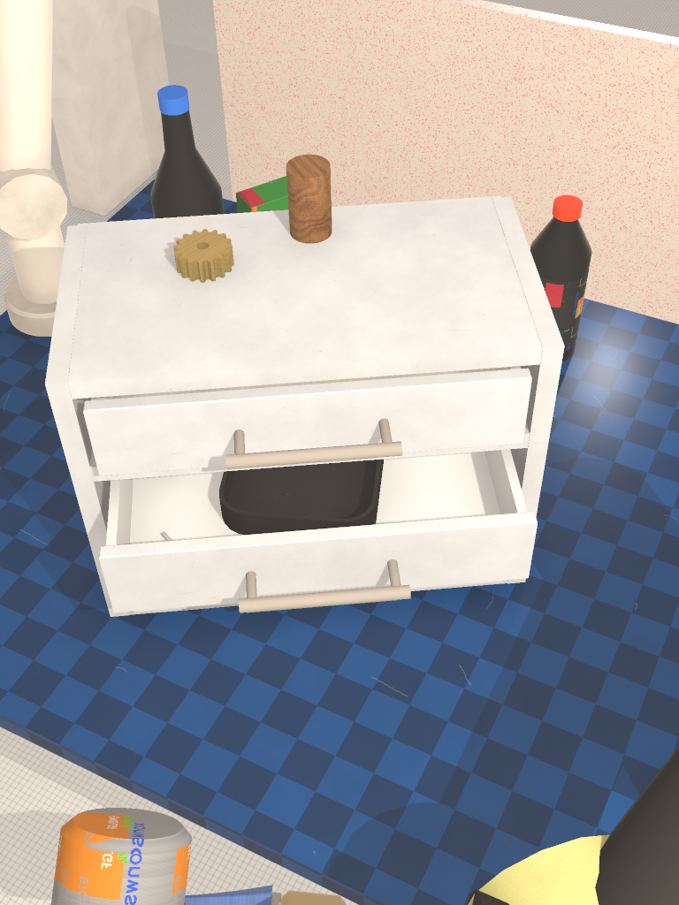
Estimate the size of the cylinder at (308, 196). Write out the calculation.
Actual span ~ 7.2 cm
Edges: (307, 154), (310, 243)
Apparent span = sqrt((310 - 307)**2 + (243 - 154)**2) = 89 px
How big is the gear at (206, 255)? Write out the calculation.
Actual span ~ 4.6 cm
Edges: (175, 260), (232, 251)
Apparent span = sqrt((232 - 175)**2 + (260 - 251)**2) = 58 px
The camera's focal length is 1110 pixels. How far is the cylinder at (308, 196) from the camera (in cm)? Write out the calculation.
Distance = focal length * actual span / apparent span = 1110 * 7.2 / 89 = 89.8 cm
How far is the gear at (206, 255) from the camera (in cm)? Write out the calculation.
Distance = focal length * actual span / apparent span = 1110 * 4.6 / 58 = 88.0 cm
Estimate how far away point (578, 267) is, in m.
1.169
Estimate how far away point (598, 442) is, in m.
1.172
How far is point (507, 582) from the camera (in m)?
1.043
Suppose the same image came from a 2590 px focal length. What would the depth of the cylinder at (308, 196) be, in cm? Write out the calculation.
Distance = focal length * actual span / apparent span = 2590 * 7.2 / 89 = 209.5 cm
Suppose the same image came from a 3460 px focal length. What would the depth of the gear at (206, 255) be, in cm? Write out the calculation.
Distance = focal length * actual span / apparent span = 3460 * 4.6 / 58 = 274.4 cm
